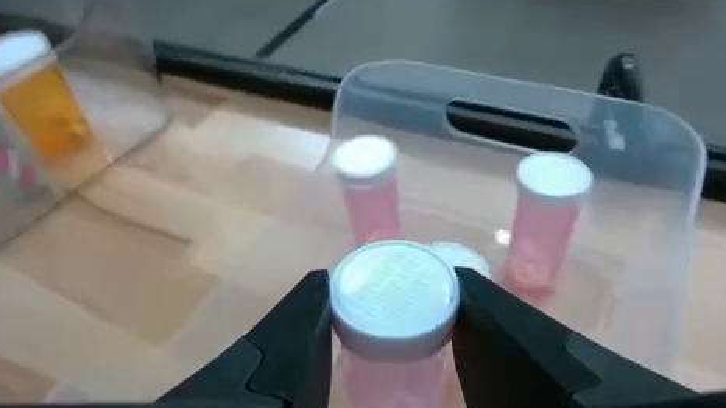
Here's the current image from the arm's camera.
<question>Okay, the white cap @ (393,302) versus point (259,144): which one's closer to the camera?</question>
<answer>The white cap @ (393,302) is closer.</answer>
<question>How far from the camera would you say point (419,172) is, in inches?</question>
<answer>Approximately 11.7 inches.</answer>
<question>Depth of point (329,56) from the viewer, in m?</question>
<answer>Point (329,56) sits about 2.061 metres away.</answer>
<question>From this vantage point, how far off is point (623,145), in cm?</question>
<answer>Roughly 20.8 centimetres from the viewpoint.</answer>
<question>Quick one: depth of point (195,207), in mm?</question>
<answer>Roughly 298 millimetres.</answer>
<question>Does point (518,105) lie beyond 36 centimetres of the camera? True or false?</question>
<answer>False</answer>
